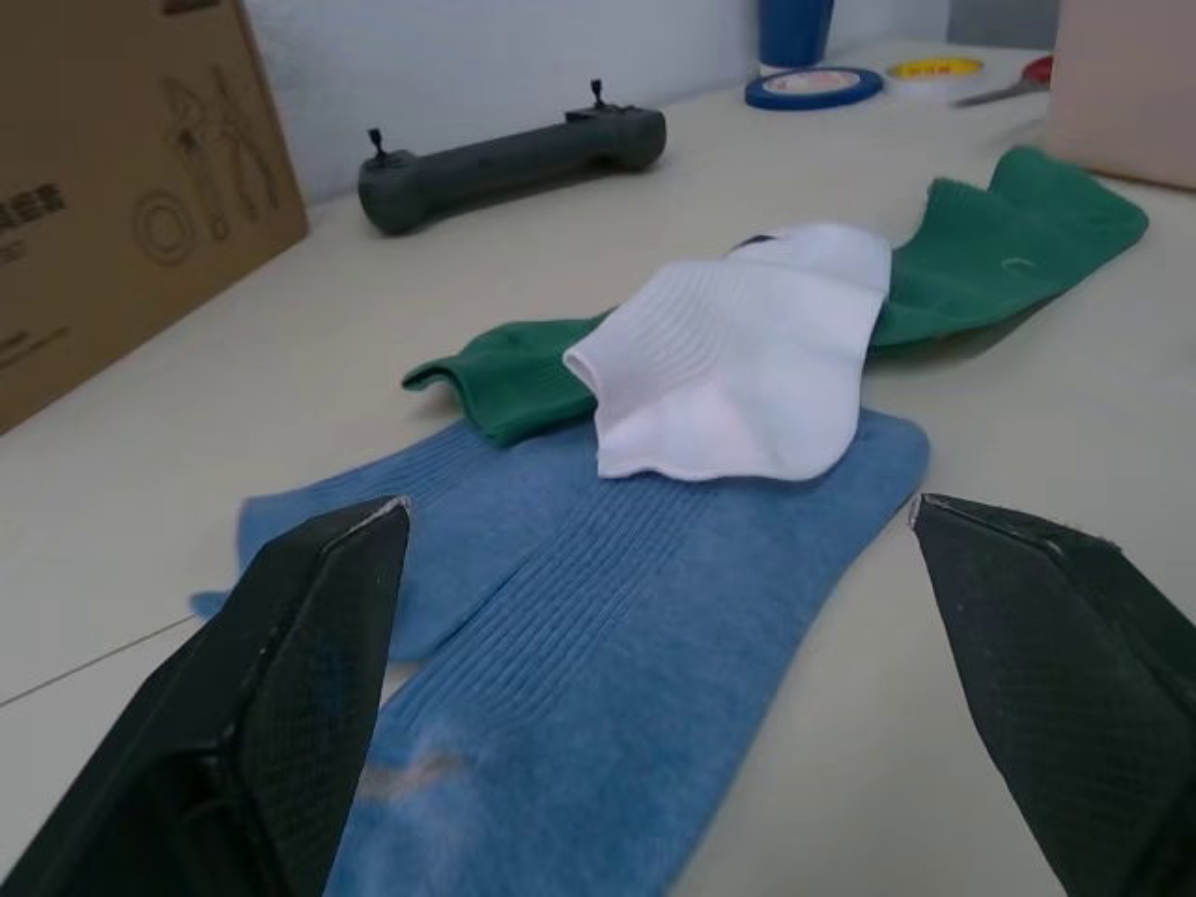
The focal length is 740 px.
Input: What's the minimum gripper opening that fits around the fabric at (724, 372)? (in centimetres) Round it. Leave out the unit.
Output: 10
Input: When you look at this picture and think about how far things are from the camera, which would you say is nearer, the green sock at (998, 251) or the fabric at (724, 372)?
Output: fabric
